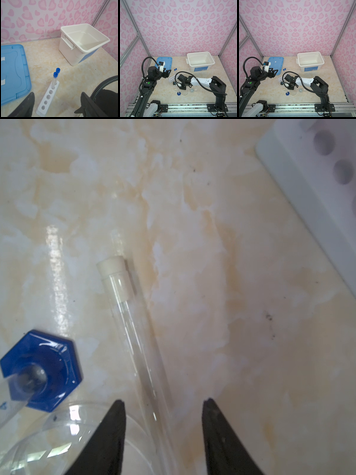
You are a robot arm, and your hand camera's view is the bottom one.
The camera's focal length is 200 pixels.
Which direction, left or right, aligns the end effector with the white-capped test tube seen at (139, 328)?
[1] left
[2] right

[1]

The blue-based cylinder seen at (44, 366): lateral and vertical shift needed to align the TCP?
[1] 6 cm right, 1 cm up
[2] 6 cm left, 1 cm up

[2]

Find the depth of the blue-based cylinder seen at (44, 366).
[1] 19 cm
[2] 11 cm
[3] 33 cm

[2]

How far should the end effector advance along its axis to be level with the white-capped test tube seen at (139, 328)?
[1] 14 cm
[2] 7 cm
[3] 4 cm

[3]

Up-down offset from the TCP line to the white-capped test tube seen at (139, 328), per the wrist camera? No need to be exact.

2 cm up

